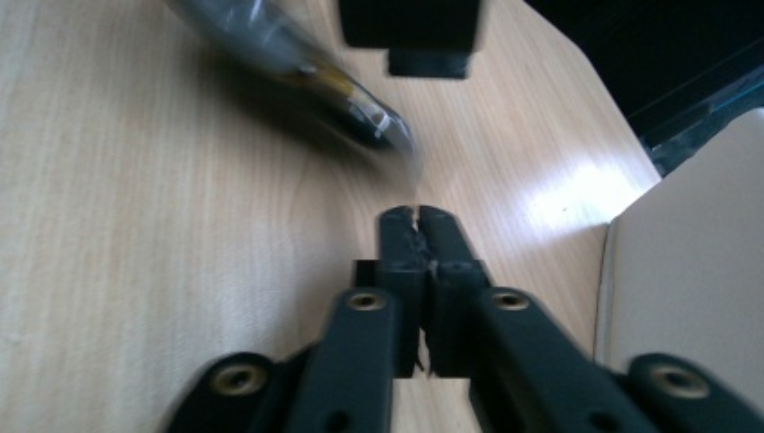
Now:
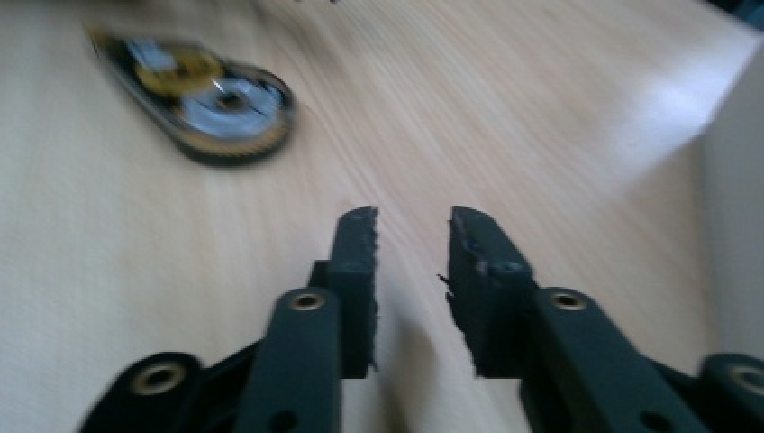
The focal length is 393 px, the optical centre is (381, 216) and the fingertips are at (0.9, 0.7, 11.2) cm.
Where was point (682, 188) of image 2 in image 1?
[590, 260]
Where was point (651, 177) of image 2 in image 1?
[571, 242]
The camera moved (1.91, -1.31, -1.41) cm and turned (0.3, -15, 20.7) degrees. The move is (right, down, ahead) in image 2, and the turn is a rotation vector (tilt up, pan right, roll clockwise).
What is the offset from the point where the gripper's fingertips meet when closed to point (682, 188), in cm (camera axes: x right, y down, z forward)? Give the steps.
Match in image 1: (590, 260)
Lens distortion: small
With the camera's turn undone = (590, 260) rotated by (-0.3, 15, -20.7) degrees = (749, 158)
Shift in x = 749 - 682 = 67 px
Pixels from centre = 749 - 381 = 368 px
Depth = (focal length * move right - pixels from centre * move ahead) / shift = (393 * 1.91 - 368 * (-1.41)) / 67 = (750.63 - (-518.88)) / 67 = 1269.51 / 67 = 18.9 cm
Right of the camera ≈ 14.6 cm
Down from the camera ≈ -1.3 cm
Offset = (right, down, depth) - fingertips = (14.6, -1.3, 18.9) - (0.9, 0.7, 11.2) = (13.7, -2.0, 7.7) cm
If I closed now, would that point be between the fingertips? no
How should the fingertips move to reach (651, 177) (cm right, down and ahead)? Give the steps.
Match in image 1: (571, 242)
Lens distortion: small
With the camera's turn undone = (571, 242) rotated by (-0.3, 15, -20.7) degrees = (714, 146)
Shift in x = 714 - 651 = 63 px
Pixels from centre = 714 - 381 = 333 px
Depth = (focal length * move right - pixels from centre * move ahead) / shift = (393 * 1.91 - 333 * (-1.41)) / 63 = (750.63 - (-469.53)) / 63 = 1220.16 / 63 = 19.4 cm
Right of the camera ≈ 13.5 cm
Down from the camera ≈ -1.9 cm
Offset = (right, down, depth) - fingertips = (13.5, -1.9, 19.4) - (0.9, 0.7, 11.2) = (12.6, -2.6, 8.2) cm
If I closed now, would that point be between the fingertips? no
